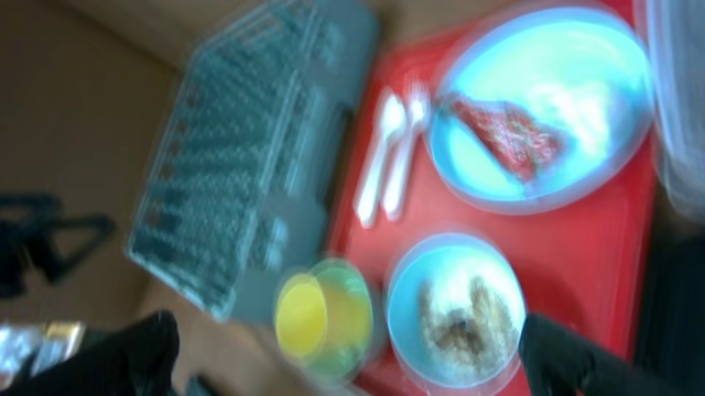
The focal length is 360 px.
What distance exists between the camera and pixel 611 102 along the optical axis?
0.273 m

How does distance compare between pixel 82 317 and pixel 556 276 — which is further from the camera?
pixel 82 317

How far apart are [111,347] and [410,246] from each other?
328 mm

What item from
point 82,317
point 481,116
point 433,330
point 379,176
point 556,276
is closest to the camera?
point 556,276

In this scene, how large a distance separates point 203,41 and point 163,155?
0.321 metres

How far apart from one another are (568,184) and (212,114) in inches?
27.10

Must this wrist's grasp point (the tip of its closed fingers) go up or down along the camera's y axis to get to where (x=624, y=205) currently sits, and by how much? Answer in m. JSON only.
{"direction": "up", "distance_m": 0.029}

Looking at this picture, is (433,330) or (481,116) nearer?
(433,330)

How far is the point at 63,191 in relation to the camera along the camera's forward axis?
0.792 meters

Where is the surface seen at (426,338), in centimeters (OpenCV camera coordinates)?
(7.0, 12.9, 32.3)

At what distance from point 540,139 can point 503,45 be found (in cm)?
10.9

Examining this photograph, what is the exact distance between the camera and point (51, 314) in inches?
30.82

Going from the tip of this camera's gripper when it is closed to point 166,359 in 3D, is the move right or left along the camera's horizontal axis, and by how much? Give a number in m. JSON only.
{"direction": "left", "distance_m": 0.046}

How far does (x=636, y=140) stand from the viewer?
10.13 inches

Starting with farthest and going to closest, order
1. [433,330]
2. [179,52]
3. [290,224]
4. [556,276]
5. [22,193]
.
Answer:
[179,52] → [22,193] → [290,224] → [433,330] → [556,276]

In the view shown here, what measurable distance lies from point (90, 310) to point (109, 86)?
53.5 centimetres

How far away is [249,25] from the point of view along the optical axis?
654 millimetres

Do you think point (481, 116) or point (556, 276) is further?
point (481, 116)

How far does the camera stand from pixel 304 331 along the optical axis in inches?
13.96

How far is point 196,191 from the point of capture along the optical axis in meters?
0.737

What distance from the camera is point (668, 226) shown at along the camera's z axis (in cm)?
23.7

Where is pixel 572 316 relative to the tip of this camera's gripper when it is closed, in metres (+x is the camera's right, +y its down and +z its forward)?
(0.165, 0.054, 0.167)

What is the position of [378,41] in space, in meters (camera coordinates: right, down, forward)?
(0.042, -0.227, 0.520)

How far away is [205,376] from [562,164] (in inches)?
23.85

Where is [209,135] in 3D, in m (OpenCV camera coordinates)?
(-0.292, -0.127, 0.746)

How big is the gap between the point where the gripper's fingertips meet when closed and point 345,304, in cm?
25.2

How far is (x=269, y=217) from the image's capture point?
444 mm
